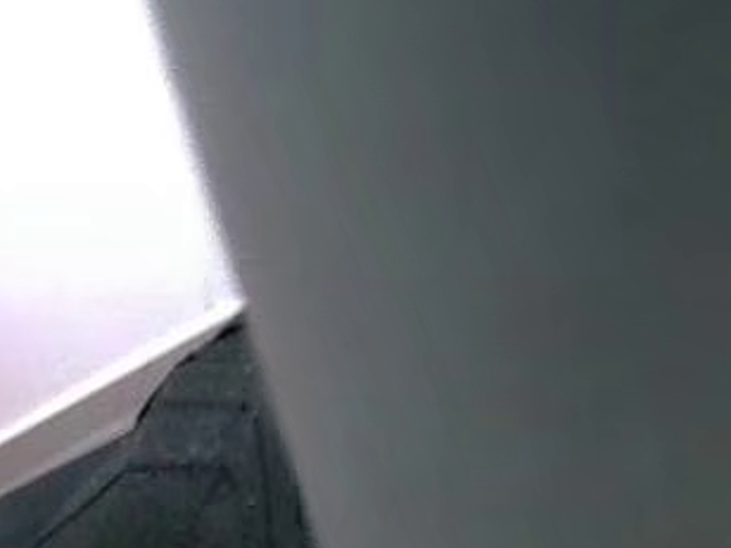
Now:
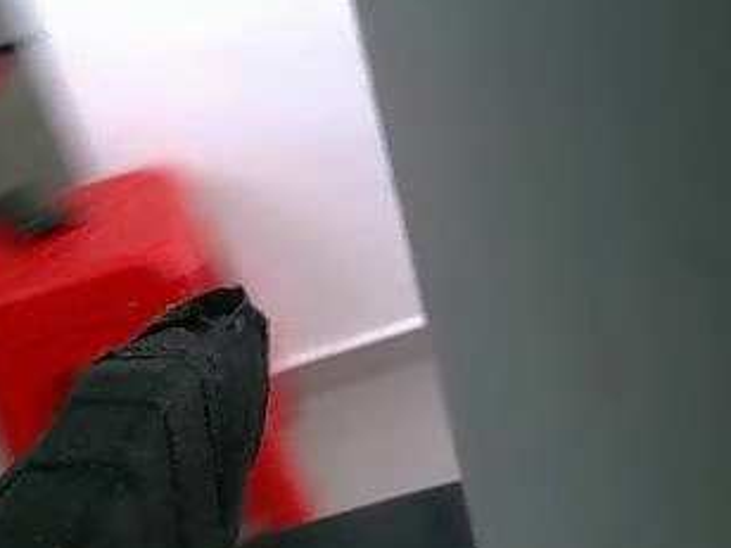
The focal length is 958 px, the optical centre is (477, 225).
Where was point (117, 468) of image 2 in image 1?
on the gripper
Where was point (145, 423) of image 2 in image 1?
on the gripper
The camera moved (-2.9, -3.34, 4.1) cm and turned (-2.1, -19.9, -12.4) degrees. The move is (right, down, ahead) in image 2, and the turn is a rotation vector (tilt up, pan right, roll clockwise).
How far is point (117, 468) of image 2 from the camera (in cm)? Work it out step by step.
In image 1: it moves with the camera, so can't triangulate
Estimated depth ~ 7.0 cm
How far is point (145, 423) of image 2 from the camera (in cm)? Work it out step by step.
In image 1: it moves with the camera, so can't triangulate
Estimated depth ~ 7.5 cm
